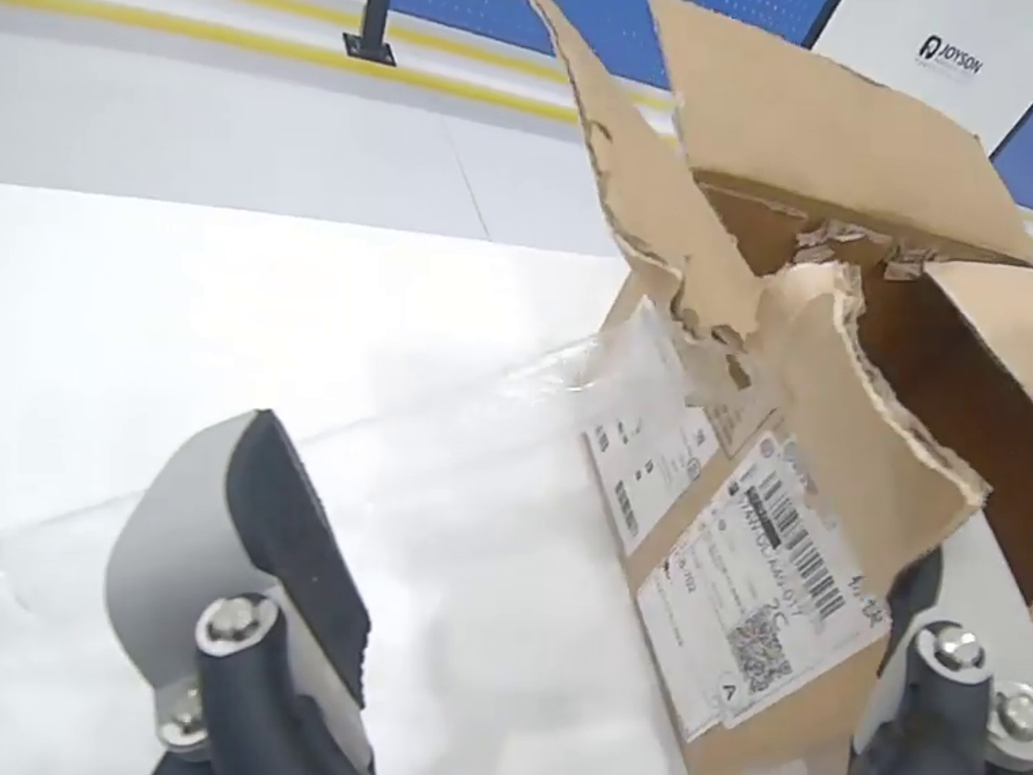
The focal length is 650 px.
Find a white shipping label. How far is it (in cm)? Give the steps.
Location: (757, 601)
Edges: (698, 516), (794, 690)
Size in pixels = √((794 - 698)² + (690 - 516)²) = 199 px
Physical size ≈ 7.9 cm
Depth = focal length × physical size / size in pixels = 650 × 7.9 / 199 = 25.8 cm
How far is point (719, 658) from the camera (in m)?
0.273
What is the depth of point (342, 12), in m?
1.862
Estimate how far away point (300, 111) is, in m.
1.609
